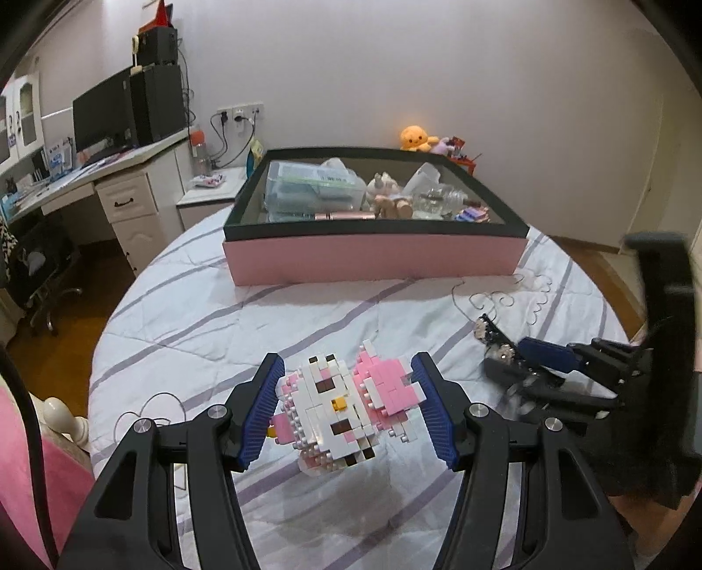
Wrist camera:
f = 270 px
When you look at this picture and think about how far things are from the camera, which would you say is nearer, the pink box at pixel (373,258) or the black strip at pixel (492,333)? The black strip, I think.
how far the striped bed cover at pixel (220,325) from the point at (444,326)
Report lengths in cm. I'd say 16.6 cm.
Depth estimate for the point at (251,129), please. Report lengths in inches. About 43.2 in.
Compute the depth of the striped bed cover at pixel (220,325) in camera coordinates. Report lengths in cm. Maybe 18.3 cm.
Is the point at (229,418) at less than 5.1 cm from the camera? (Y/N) N
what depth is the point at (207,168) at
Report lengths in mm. I'd say 1142 mm.
